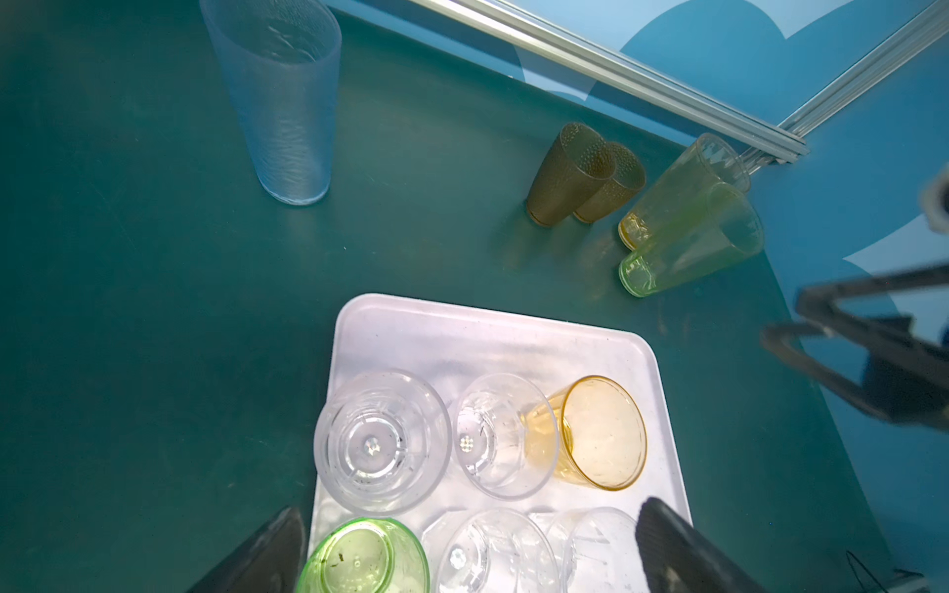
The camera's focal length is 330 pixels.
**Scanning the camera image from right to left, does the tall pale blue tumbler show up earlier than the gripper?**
no

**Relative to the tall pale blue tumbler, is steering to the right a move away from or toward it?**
away from

